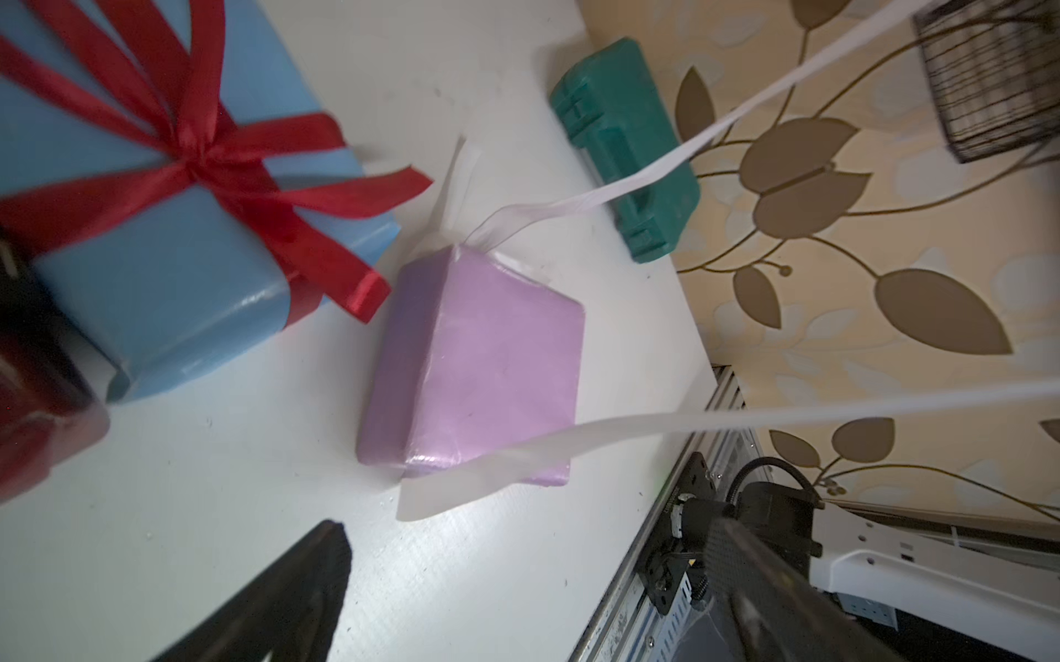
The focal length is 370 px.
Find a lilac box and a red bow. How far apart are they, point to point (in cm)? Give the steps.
Lilac box: at (480, 357), depth ≈ 23.5 cm
Red bow: at (240, 180), depth ≈ 16.1 cm
Gap across the image ≈ 12.2 cm
Depth gap = 23.5 − 16.1 = 7.4 cm
Straight-line distance = √(gap across the image² + depth gap²) = √(12.2² + 7.4²) = 14.3 cm
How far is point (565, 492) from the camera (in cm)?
36.3
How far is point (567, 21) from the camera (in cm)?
51.2
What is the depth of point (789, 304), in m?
0.586
